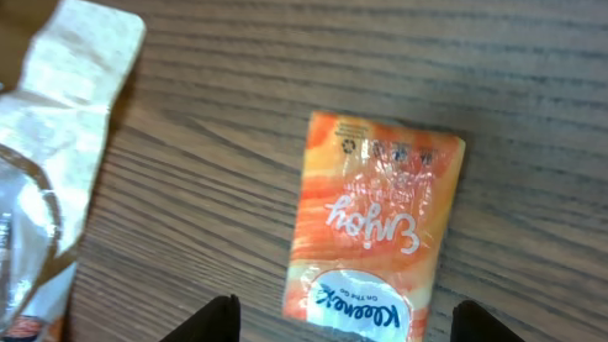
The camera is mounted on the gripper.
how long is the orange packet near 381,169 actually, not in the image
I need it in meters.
0.071

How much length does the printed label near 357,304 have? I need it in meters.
0.034

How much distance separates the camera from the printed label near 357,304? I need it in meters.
0.134

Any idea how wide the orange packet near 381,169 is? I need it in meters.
0.048

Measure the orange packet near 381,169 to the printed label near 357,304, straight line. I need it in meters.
0.046

